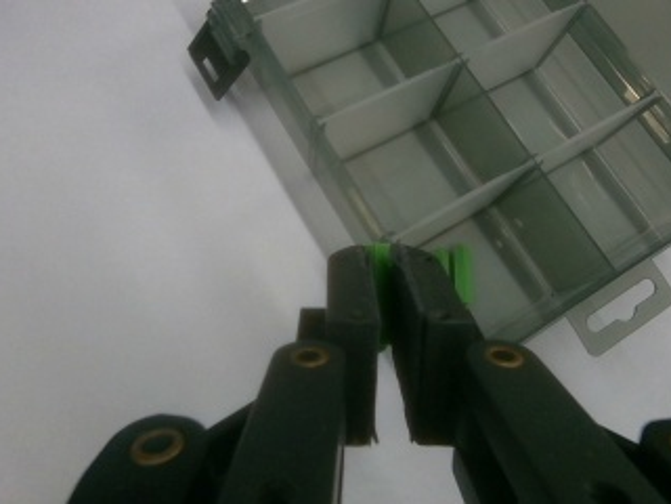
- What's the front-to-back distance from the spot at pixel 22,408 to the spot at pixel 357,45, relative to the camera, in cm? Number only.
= 5.0
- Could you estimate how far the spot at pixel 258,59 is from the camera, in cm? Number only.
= 17.1
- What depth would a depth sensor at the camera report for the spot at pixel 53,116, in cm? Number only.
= 19.1
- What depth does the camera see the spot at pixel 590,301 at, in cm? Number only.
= 15.2
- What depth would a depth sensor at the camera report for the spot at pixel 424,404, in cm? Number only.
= 7.5
